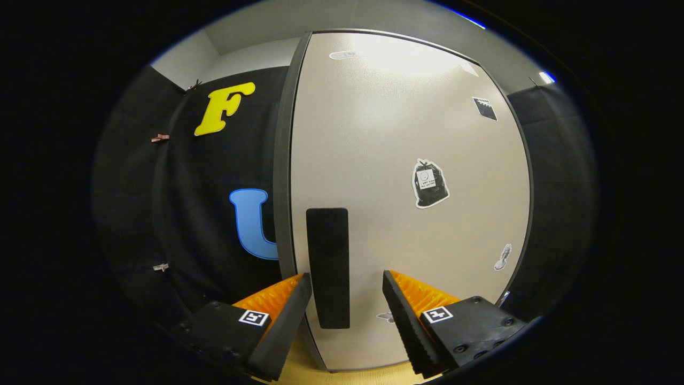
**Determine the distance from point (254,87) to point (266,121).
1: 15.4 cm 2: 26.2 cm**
2

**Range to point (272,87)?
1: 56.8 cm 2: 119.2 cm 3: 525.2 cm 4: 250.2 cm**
1

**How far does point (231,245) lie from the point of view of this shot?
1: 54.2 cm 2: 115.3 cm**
1

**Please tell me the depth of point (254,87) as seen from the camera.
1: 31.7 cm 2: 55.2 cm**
2

